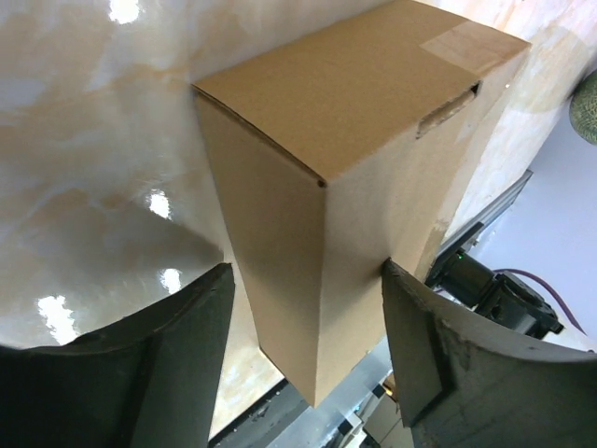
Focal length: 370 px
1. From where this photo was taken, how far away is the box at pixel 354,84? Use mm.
Maybe 95 millimetres.
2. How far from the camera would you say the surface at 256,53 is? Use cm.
Somewhere near 10 centimetres.
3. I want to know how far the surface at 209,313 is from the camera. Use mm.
Around 114 millimetres.
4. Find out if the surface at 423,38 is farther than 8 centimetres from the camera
Yes
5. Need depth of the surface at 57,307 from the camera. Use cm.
The depth is 11 centimetres.
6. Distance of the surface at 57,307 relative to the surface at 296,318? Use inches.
It comes to 3 inches.
